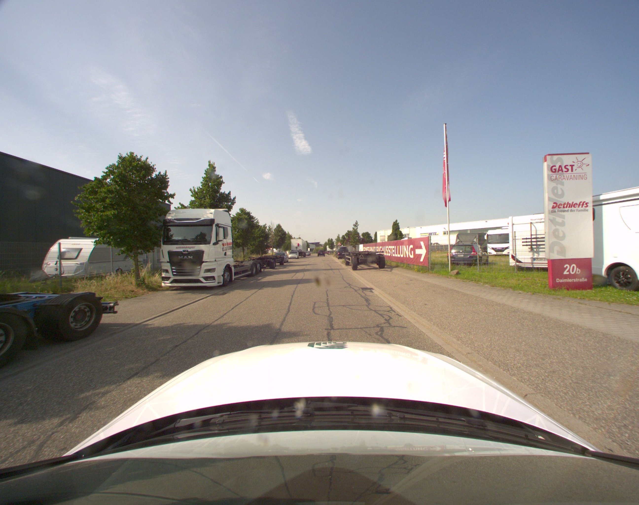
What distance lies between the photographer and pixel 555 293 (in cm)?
647

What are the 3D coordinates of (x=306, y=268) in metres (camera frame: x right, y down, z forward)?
(-1.59, 1.51, 21.21)

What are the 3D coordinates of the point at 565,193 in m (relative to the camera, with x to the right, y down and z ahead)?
(7.11, -1.68, 7.03)

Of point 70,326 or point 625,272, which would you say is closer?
point 70,326

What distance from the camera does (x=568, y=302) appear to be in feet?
18.6

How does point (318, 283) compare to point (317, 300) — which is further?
point (318, 283)

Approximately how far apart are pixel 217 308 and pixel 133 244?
18.8 feet

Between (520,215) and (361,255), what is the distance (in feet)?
29.9

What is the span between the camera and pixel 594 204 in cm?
730

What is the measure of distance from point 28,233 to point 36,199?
2642mm

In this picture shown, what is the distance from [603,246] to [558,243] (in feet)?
4.68

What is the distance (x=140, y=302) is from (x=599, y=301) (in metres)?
13.1

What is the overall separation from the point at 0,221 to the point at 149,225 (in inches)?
597

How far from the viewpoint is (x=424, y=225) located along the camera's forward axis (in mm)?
75121

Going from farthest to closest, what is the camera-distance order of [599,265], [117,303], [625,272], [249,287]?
[249,287] > [599,265] > [625,272] > [117,303]

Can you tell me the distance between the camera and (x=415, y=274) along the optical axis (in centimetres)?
1317

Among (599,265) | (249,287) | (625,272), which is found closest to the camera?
(625,272)

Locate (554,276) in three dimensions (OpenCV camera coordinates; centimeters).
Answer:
(679, 74, 705)

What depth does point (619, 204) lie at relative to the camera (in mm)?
6623

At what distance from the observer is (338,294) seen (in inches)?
337

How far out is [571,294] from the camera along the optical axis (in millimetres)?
6247

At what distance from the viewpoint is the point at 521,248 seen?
11.5 m

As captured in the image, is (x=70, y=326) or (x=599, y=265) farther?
(x=599, y=265)
